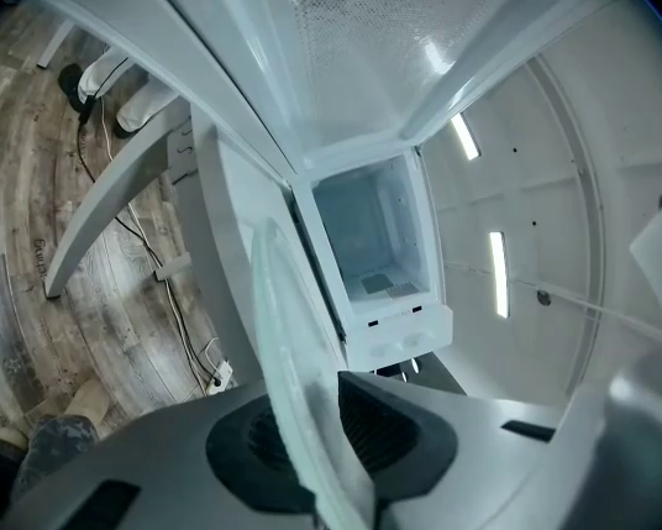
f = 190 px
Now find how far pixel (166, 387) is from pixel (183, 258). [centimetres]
54.6
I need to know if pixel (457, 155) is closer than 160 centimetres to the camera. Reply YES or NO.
NO
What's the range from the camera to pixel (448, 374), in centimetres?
286.4
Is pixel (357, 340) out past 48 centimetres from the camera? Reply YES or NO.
NO
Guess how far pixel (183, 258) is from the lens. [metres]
0.663
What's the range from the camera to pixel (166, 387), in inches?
19.8
